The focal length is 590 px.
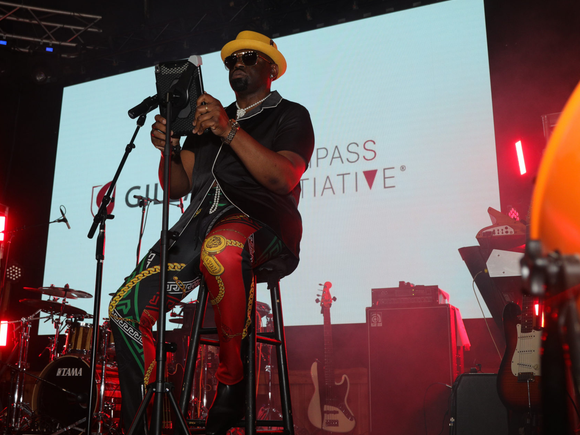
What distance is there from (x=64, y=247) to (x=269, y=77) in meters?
4.11

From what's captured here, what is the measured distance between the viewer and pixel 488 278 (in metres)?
4.08

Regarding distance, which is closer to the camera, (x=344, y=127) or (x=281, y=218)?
(x=281, y=218)

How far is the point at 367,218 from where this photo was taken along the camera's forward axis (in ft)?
15.3

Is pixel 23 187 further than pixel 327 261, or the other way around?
pixel 23 187

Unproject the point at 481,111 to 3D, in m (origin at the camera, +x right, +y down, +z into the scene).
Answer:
(1.45, -0.81, 4.55)

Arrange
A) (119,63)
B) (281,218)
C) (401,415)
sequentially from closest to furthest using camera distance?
(281,218) < (401,415) < (119,63)

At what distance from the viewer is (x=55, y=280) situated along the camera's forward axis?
219 inches

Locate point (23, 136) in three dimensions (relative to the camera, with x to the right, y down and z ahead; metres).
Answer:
(-3.17, -0.96, 6.83)

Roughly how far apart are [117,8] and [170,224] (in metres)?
3.23

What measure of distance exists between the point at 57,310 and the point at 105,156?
1.69 m

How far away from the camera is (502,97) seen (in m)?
4.97

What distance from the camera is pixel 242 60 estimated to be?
212cm

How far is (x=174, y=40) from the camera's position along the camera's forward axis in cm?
582

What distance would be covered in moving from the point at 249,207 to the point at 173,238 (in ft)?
0.95

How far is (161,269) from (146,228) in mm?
3686

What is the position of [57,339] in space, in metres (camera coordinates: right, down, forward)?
(-1.94, 1.02, 4.88)

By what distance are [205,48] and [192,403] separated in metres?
3.55

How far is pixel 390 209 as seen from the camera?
181 inches

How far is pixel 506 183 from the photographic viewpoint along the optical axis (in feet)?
15.6

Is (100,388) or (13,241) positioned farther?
(13,241)

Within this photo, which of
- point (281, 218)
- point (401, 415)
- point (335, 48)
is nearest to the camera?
point (281, 218)

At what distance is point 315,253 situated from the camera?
476cm
